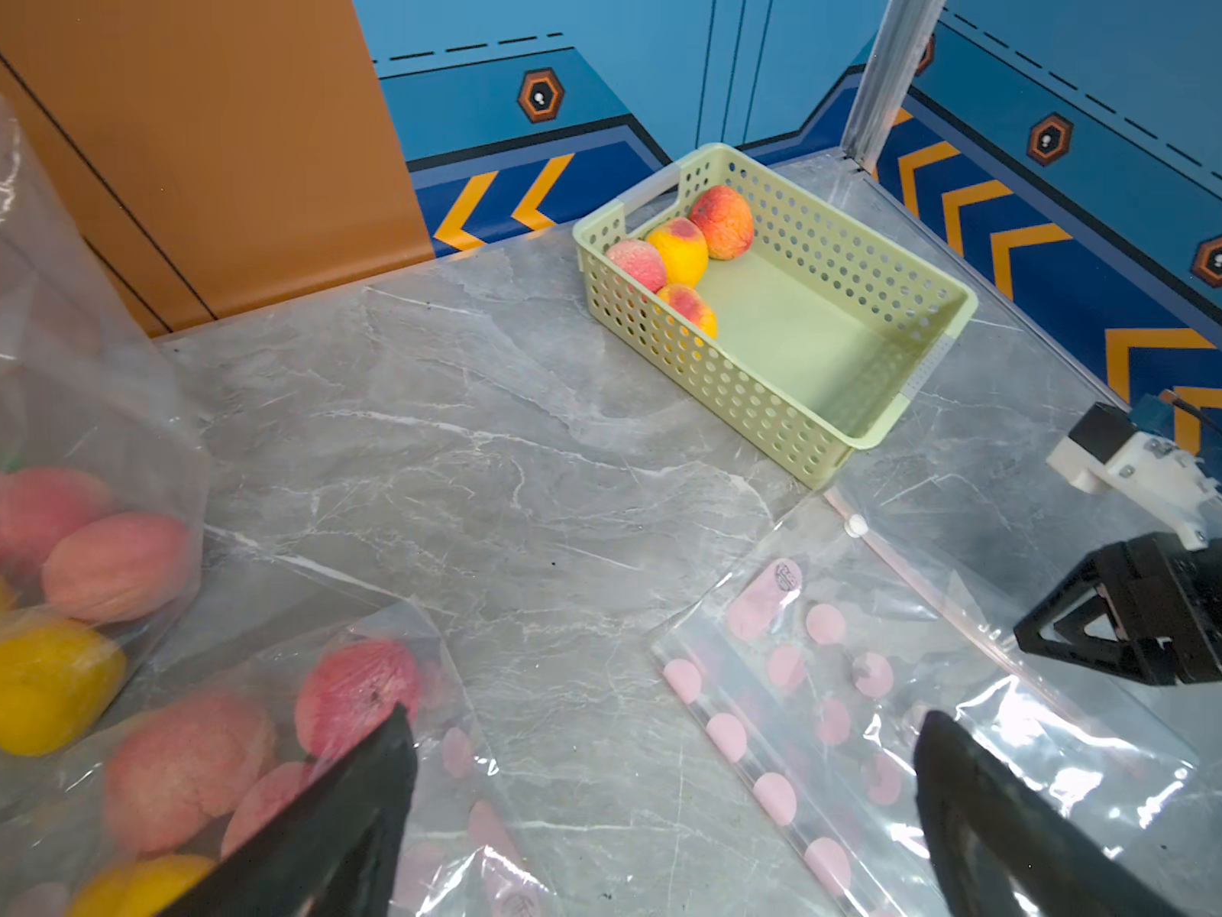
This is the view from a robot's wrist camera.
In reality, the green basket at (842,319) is 29.7 centimetres wide.
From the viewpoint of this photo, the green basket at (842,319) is 52.3 centimetres away.
